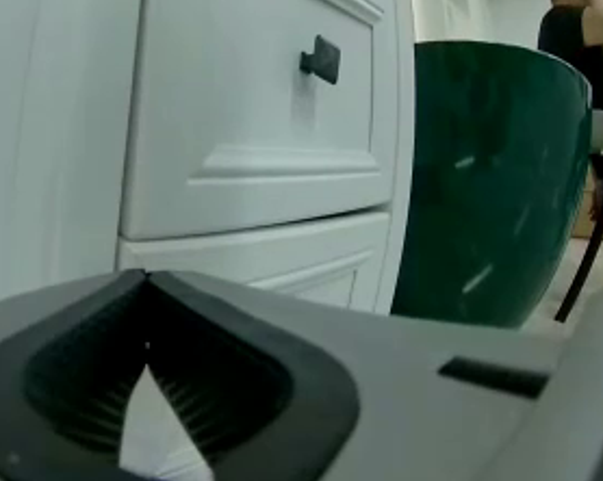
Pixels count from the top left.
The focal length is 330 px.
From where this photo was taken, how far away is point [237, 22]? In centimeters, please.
About 16.7 cm.

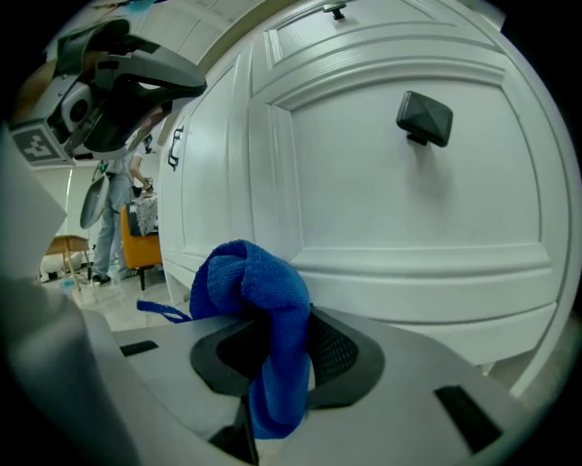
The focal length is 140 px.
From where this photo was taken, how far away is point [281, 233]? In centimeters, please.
About 11.4 cm.

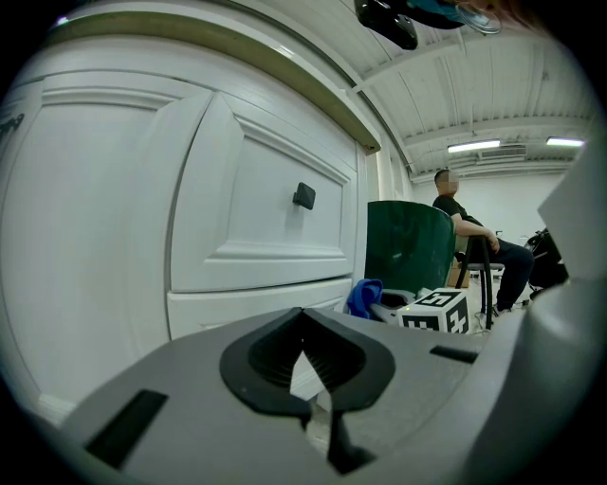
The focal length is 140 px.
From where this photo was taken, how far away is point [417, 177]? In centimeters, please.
About 340.0 cm.

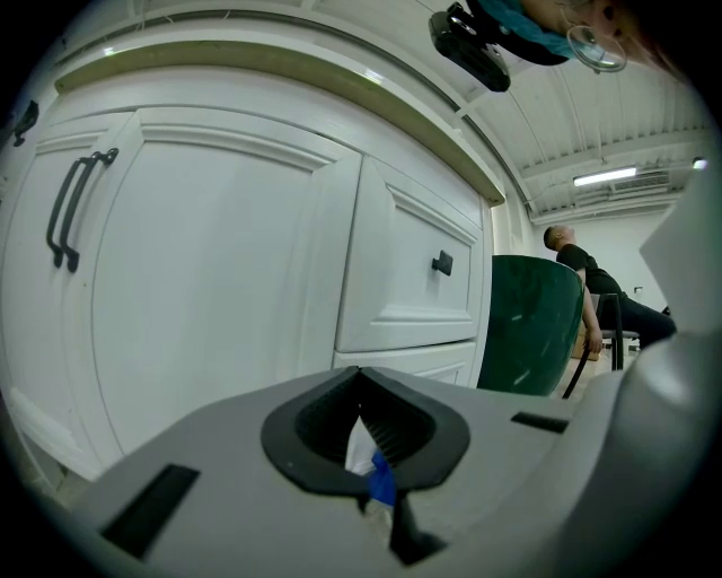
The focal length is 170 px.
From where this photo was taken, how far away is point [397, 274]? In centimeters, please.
About 20.0 cm.

